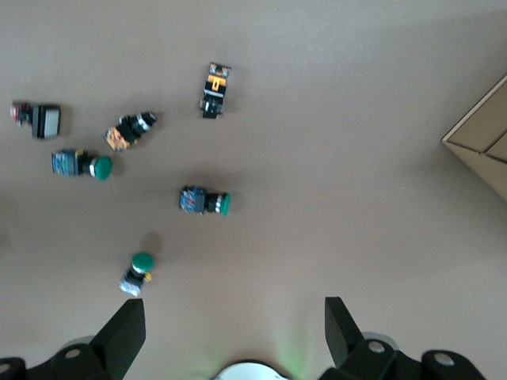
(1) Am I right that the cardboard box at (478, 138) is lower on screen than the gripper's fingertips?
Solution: no
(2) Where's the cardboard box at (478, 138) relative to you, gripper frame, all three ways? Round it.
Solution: right by 32 cm; up by 10 cm; forward by 26 cm
